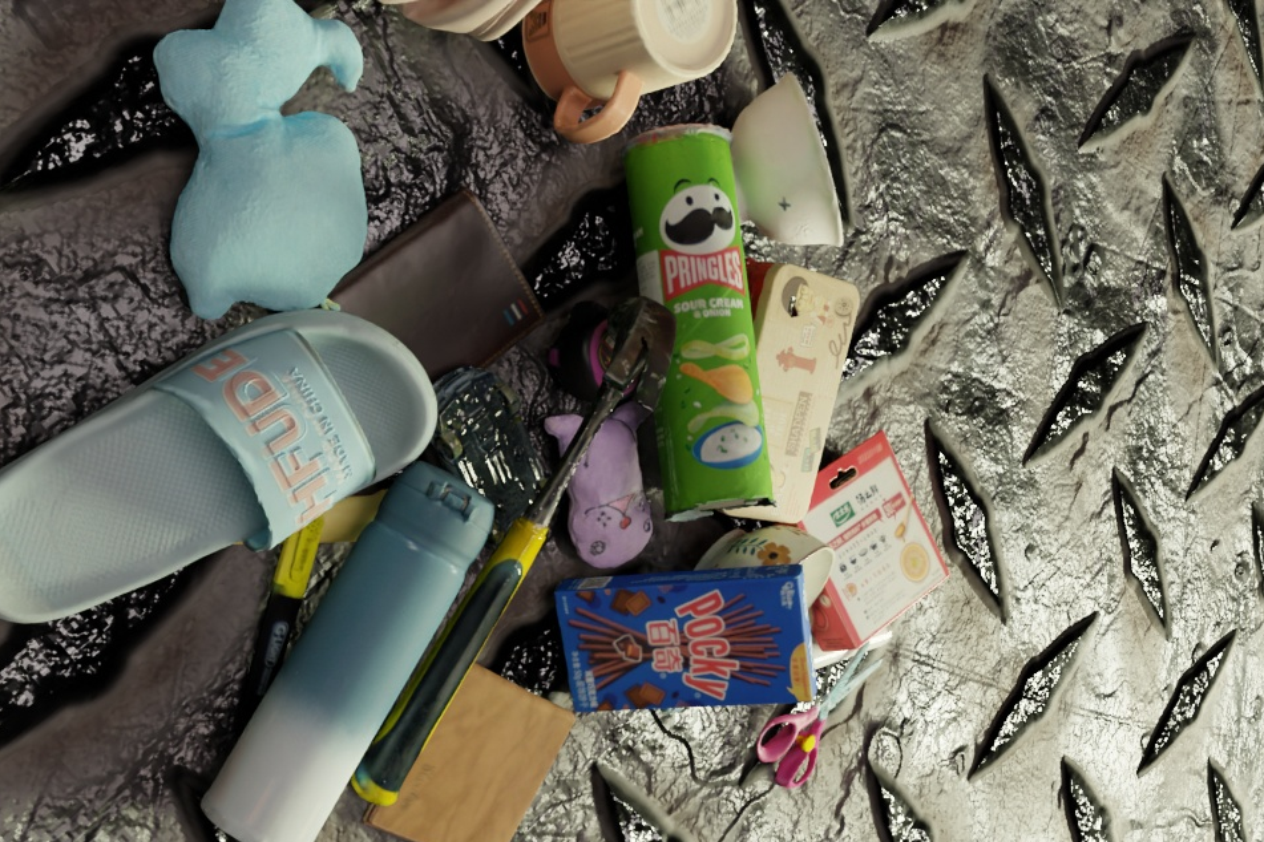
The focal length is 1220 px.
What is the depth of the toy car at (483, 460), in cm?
72.8
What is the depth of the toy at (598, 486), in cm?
78.2
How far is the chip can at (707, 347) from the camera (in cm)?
75.6
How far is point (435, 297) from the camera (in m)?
0.70
